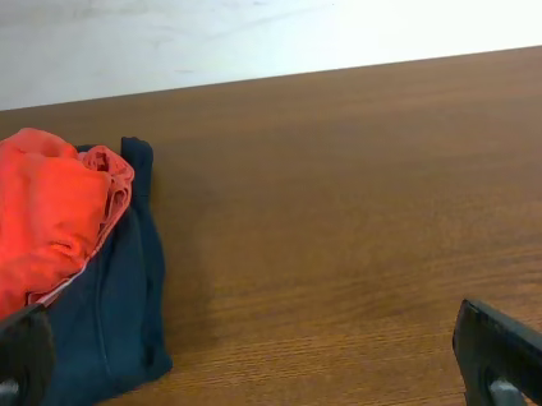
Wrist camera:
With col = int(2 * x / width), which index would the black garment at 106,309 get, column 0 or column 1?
Column 0
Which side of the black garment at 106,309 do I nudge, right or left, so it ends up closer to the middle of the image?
Left
